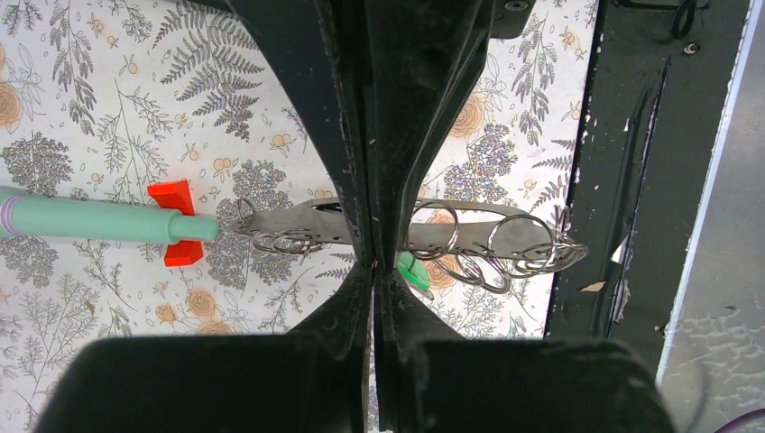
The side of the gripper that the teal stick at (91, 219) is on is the left.
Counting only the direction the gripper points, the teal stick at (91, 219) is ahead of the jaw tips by 13.3 centimetres.
